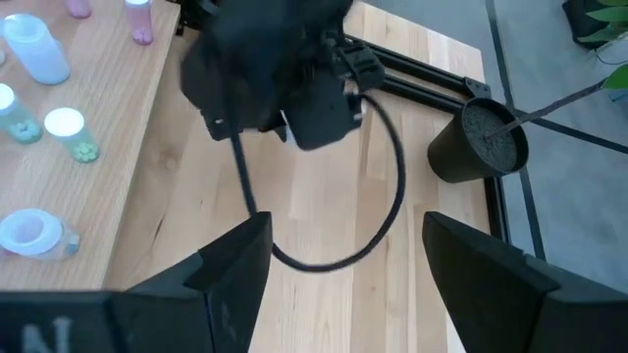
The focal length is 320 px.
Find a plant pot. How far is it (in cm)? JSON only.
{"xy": [465, 161], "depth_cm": 44.9}
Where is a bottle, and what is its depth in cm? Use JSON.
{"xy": [37, 236], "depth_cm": 22.5}
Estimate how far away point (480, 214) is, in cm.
52.6
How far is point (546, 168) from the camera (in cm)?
204.3
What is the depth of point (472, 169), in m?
0.453
